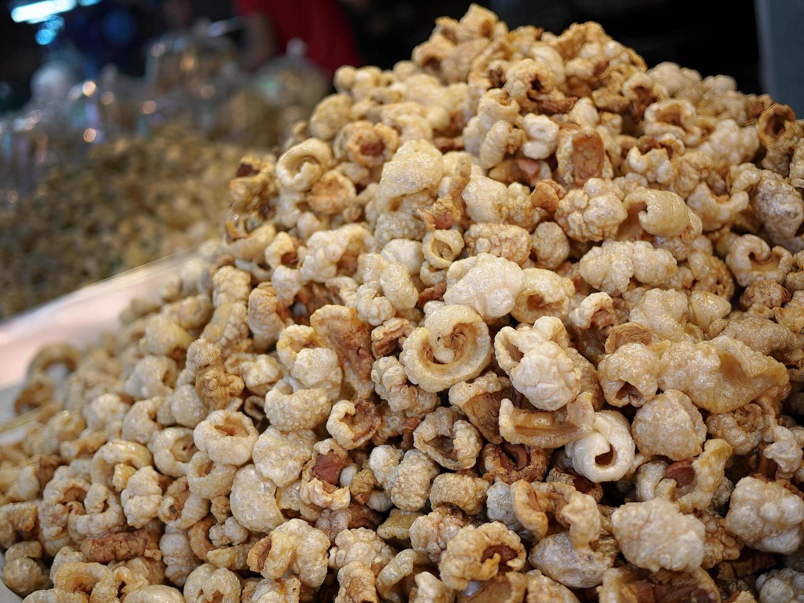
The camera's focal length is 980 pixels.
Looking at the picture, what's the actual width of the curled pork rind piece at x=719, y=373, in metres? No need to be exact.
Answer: Best guess: 0.03 metres.
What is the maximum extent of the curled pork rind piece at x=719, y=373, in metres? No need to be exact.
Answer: 0.05 metres.
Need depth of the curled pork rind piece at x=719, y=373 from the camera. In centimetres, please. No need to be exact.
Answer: Roughly 39 centimetres from the viewpoint.
